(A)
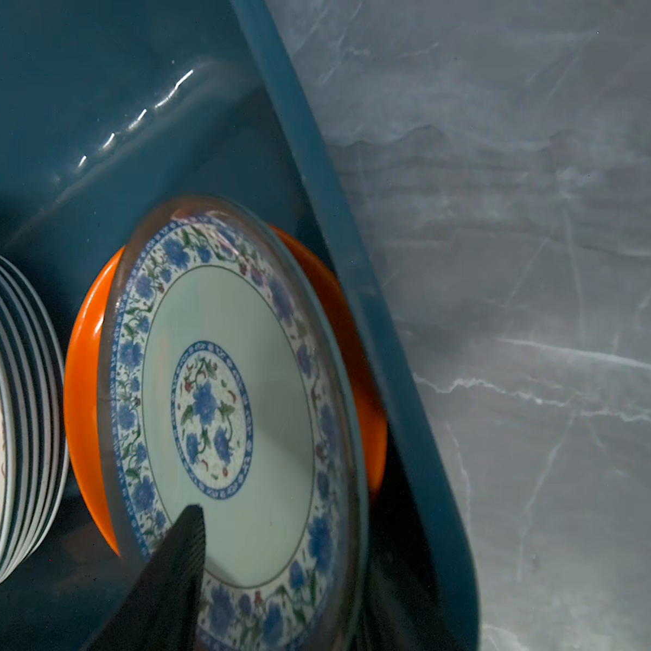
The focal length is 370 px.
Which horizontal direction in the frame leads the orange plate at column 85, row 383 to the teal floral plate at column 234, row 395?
Right.

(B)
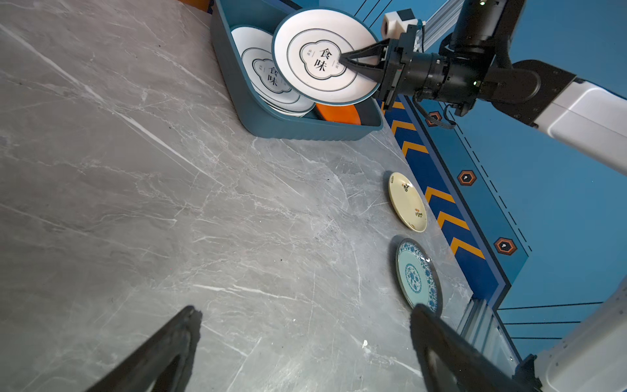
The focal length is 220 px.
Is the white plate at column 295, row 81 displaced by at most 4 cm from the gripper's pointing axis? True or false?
False.

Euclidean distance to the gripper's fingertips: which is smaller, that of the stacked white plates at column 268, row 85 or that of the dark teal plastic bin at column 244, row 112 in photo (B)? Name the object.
The dark teal plastic bin.

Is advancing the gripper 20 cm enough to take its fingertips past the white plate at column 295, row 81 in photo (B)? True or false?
False.

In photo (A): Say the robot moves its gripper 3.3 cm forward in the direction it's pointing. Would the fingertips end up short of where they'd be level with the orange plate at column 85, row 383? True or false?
True.

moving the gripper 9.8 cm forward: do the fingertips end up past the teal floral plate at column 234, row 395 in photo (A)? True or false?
True.

